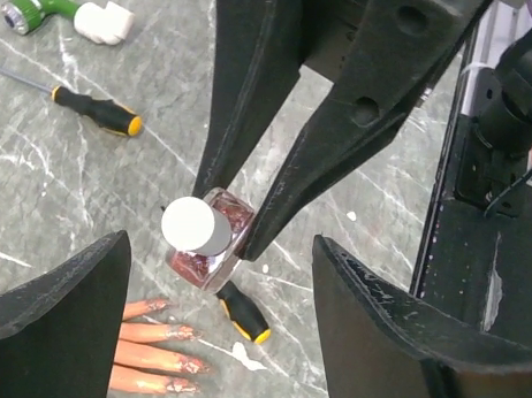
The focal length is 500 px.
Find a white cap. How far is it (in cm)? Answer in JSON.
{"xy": [197, 230], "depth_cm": 14.1}
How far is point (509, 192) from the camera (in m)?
0.504
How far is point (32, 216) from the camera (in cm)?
47.2
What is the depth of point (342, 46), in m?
0.173
